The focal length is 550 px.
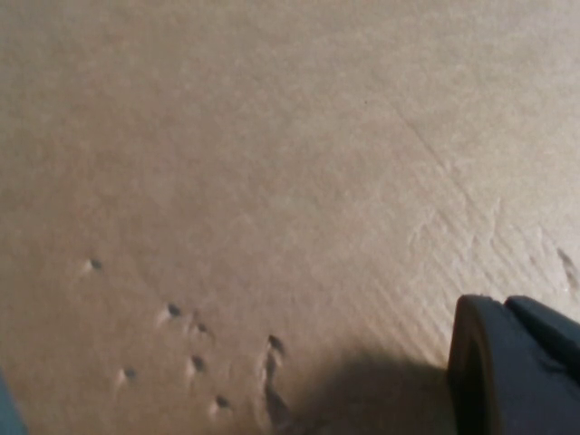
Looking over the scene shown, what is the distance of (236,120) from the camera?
13.8 cm

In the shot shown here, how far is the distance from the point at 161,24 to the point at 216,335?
86mm

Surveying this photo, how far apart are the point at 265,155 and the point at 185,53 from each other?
36mm

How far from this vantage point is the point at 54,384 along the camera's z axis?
101 mm

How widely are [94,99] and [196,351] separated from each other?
65mm

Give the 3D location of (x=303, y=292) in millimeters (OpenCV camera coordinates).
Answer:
(4, 15, 120)

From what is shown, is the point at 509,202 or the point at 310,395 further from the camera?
the point at 509,202

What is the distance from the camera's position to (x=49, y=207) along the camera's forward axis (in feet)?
0.380

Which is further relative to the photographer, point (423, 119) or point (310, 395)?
point (423, 119)

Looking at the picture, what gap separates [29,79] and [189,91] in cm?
3.7

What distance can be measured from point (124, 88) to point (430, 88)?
0.286ft

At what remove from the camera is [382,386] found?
11.5 cm

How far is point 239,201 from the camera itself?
5.01 inches

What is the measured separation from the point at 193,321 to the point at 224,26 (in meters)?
0.085

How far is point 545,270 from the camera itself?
0.464ft

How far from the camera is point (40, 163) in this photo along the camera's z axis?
0.120 meters

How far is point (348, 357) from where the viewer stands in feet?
0.381

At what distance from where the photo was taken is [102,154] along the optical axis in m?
0.124

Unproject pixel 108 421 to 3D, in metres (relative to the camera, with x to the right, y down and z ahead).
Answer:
(-0.032, 0.036, 0.100)

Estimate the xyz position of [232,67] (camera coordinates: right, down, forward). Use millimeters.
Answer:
(-14, -41, 147)
